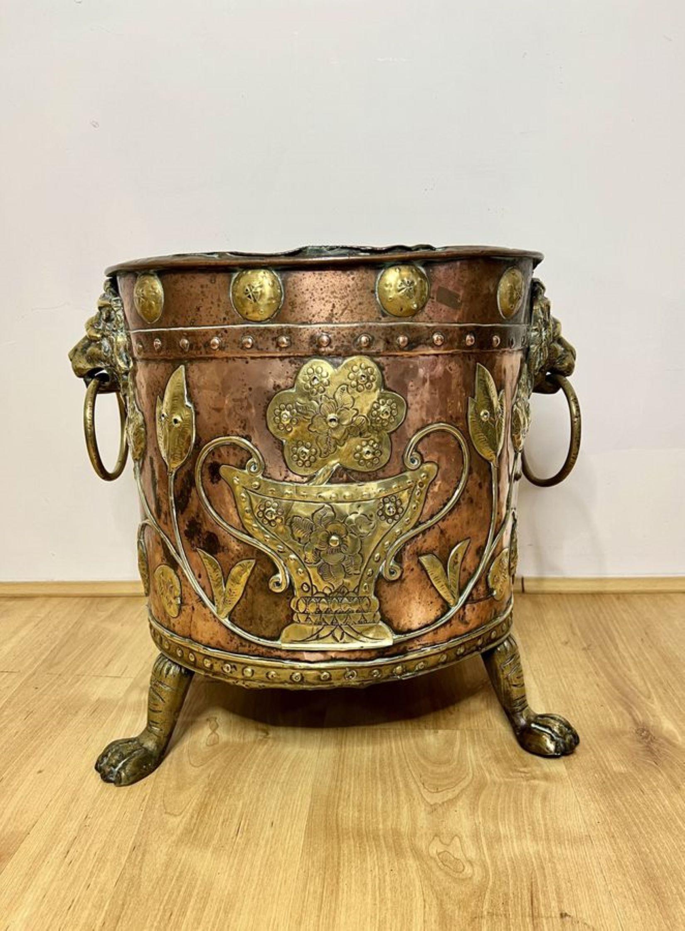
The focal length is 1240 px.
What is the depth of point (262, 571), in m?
0.883
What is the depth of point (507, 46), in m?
1.182
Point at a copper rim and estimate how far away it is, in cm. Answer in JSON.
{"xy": [317, 256], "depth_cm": 83.2}
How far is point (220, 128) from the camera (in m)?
1.205
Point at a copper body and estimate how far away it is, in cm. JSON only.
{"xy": [275, 361], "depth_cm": 84.7}
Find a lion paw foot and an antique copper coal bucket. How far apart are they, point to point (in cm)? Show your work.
Lion paw foot: at (126, 762), depth ~ 94.2 cm
Antique copper coal bucket: at (324, 466), depth ~ 85.3 cm
Offset across the image ~ 27.2 cm
Depth offset = 94.2 - 85.3 = 8.9 cm
Total distance = sqrt(offset across the image**2 + depth offset**2) = sqrt(27.2**2 + 8.9**2) = 28.6 cm
